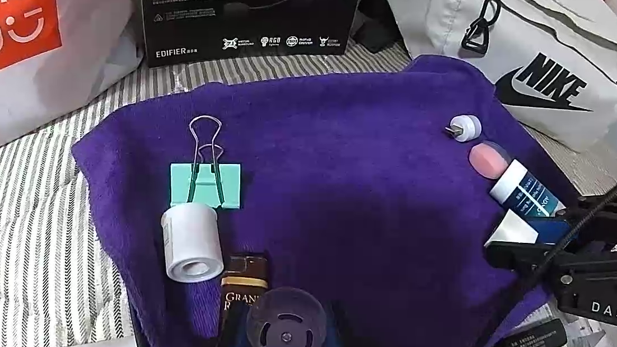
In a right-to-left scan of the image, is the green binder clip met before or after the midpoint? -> after
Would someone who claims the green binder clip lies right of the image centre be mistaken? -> yes
